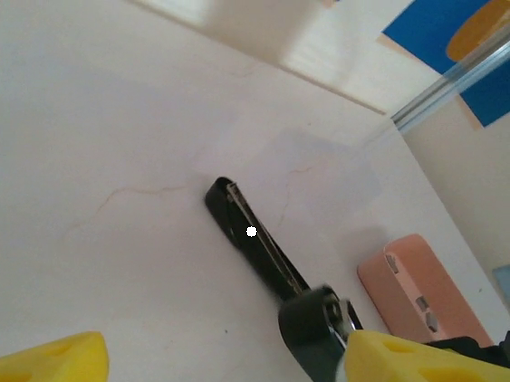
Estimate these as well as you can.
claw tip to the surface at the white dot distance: 0.230 m.
